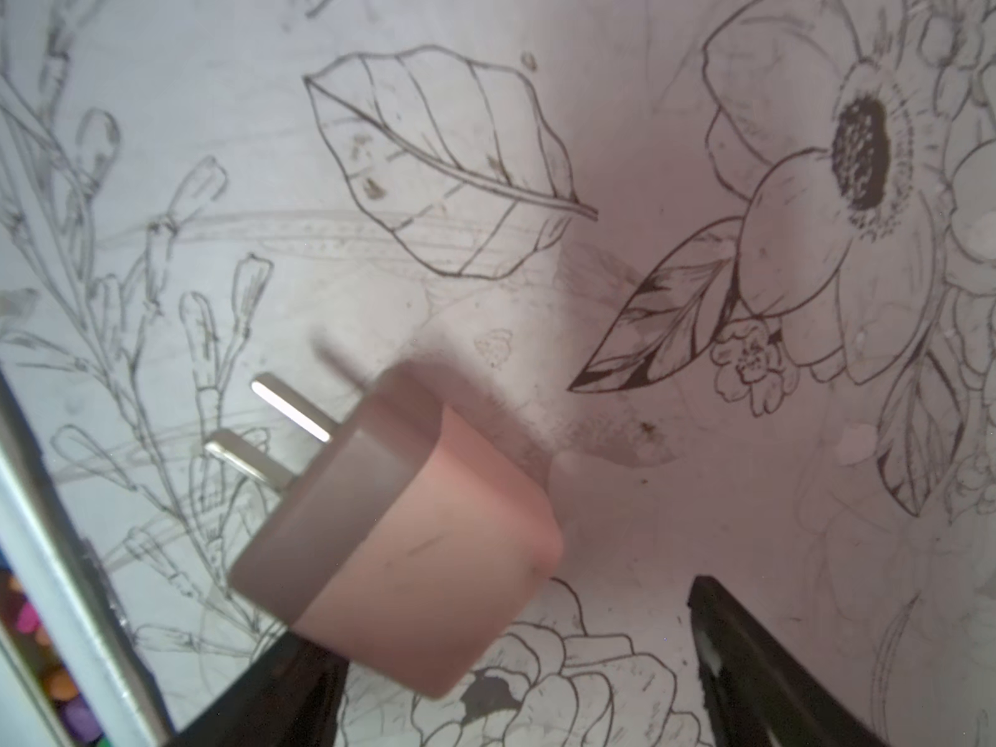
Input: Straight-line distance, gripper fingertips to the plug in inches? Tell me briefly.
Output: About 1.6 inches straight-line.
